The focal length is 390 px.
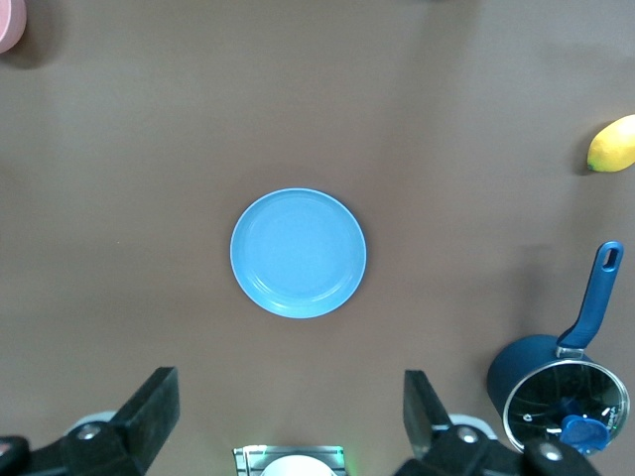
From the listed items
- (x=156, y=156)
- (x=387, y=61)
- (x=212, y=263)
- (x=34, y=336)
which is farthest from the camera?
(x=34, y=336)

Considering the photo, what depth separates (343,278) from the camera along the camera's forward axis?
22.83 inches

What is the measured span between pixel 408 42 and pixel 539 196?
0.930 feet

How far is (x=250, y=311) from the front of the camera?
2.005 ft

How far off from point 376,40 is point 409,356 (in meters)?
0.472

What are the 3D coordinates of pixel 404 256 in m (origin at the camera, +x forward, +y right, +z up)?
(0.577, 0.126, -0.025)

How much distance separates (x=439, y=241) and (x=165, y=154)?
1.377 ft

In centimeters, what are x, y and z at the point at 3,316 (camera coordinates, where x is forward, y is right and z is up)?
(63.4, -52.8, -12.9)

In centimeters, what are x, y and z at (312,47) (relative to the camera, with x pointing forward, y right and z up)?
(50.7, -1.1, 25.6)

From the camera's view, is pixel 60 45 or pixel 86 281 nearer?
pixel 60 45

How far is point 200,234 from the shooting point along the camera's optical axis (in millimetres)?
582

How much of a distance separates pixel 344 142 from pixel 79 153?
1.271 feet

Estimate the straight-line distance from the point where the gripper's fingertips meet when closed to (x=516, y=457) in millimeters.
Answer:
89

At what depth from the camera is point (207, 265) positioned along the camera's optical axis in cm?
59.4

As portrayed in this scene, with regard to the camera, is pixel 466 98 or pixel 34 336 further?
pixel 34 336

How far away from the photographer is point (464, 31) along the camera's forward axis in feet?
1.622

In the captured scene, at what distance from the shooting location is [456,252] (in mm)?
572

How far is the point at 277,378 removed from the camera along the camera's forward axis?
0.641m

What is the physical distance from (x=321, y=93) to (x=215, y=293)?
339 mm

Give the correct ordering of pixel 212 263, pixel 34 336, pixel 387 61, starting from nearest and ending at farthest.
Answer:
1. pixel 387 61
2. pixel 212 263
3. pixel 34 336

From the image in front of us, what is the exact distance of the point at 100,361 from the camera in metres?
0.649

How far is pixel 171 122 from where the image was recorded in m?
0.541

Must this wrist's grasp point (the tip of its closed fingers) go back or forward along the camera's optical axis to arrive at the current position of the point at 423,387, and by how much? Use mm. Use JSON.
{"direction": "back", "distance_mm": 33}

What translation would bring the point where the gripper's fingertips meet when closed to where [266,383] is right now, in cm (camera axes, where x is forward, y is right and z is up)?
(48.1, -7.9, -18.2)

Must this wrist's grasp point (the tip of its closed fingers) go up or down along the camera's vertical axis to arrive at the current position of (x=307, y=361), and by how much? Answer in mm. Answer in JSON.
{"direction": "down", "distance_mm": 141}

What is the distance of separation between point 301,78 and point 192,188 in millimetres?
220

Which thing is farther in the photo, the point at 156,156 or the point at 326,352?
the point at 326,352
